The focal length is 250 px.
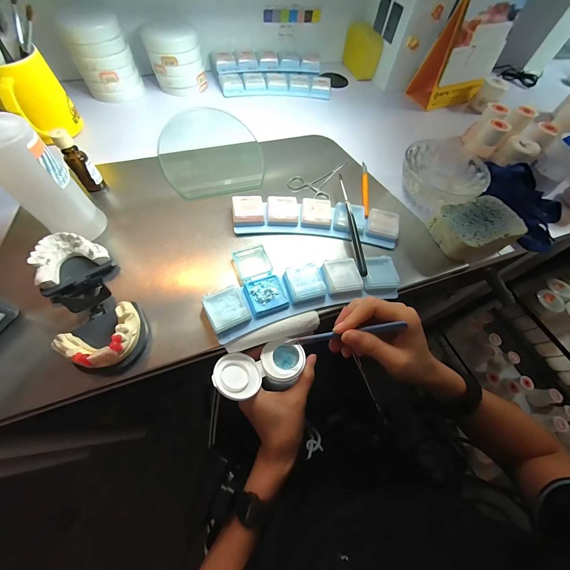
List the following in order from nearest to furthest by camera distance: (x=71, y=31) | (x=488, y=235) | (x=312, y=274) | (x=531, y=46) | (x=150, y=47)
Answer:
(x=312, y=274)
(x=488, y=235)
(x=71, y=31)
(x=150, y=47)
(x=531, y=46)

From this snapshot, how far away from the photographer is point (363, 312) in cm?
22.5

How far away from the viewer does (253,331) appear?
27.0 centimetres

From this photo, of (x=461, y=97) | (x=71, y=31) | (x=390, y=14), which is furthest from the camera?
(x=461, y=97)

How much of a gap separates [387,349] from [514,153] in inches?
17.31

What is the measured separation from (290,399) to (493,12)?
725 millimetres

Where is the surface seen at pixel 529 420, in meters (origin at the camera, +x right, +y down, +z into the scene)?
(0.283, 0.157, 0.287)

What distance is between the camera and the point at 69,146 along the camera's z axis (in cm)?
29.8

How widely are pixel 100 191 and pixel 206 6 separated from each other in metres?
0.42

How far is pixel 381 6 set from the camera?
50.0 centimetres

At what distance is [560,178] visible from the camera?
0.41 metres

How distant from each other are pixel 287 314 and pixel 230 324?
0.211 ft

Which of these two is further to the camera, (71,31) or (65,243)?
(71,31)

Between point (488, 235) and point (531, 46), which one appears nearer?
point (488, 235)

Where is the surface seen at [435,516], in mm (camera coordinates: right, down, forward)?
(225, 344, 369)

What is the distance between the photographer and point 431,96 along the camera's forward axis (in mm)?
521

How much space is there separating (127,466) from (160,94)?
3.851 feet

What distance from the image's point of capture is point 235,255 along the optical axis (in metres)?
0.31

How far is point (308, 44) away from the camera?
1.789 feet

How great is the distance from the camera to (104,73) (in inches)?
16.44

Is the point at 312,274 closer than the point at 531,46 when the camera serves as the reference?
Yes

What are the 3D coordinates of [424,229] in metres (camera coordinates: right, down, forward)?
(0.209, -0.083, 0.371)

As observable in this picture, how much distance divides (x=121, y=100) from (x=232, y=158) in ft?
0.86
